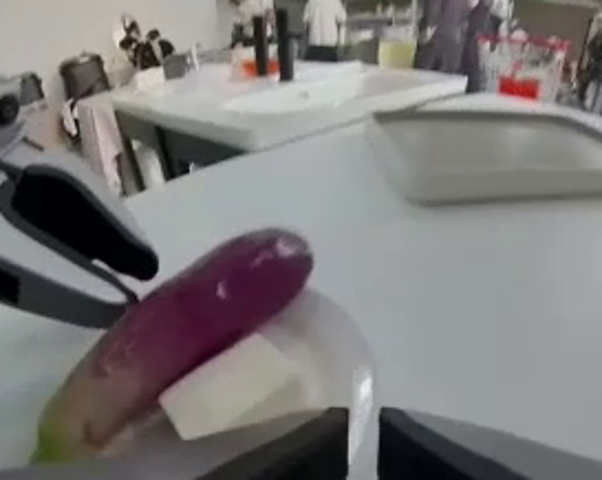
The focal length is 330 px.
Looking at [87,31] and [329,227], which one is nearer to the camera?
[329,227]

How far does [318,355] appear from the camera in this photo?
0.175 meters

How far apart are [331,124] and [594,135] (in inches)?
17.56

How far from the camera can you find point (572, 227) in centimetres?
23.9

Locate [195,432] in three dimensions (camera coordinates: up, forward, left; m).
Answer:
(-0.082, 0.132, 0.048)

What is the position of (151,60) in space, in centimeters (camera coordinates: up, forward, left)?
(189.1, 325.9, 164.5)

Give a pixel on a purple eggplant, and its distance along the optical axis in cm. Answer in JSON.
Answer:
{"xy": [179, 311], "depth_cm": 15.1}

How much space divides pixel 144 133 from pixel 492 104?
0.886 metres

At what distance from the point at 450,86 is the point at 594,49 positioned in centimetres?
331.9

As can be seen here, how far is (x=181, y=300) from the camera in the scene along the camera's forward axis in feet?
0.508

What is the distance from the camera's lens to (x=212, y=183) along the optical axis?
390 mm

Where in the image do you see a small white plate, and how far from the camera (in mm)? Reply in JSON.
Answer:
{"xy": [329, 326], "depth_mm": 191}

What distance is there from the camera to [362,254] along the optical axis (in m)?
0.246

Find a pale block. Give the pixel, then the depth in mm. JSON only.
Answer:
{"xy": [230, 382], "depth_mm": 137}

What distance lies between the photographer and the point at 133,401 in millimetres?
141

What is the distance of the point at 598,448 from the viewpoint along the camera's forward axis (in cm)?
9.8

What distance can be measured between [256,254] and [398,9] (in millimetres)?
5560

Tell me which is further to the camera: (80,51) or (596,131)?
(80,51)

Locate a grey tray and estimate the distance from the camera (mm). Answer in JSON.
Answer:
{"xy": [521, 150], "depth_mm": 374}

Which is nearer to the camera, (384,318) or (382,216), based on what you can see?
(384,318)

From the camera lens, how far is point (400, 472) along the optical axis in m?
0.082
